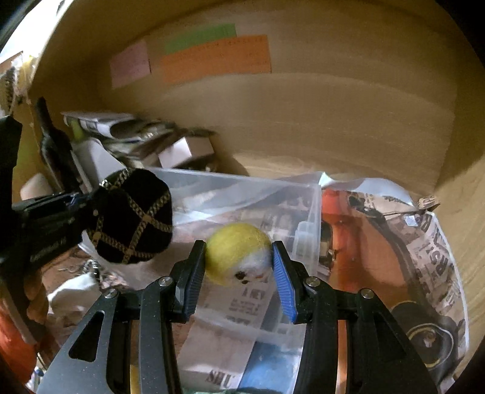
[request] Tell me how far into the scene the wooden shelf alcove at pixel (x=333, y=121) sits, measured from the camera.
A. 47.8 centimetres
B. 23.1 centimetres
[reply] B
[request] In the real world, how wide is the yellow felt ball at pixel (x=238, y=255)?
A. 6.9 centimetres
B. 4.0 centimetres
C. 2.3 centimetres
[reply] B
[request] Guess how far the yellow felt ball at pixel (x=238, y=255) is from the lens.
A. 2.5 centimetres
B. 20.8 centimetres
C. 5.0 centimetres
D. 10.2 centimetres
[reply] D
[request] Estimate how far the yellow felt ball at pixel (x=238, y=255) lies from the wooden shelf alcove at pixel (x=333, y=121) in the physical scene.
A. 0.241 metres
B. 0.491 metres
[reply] A
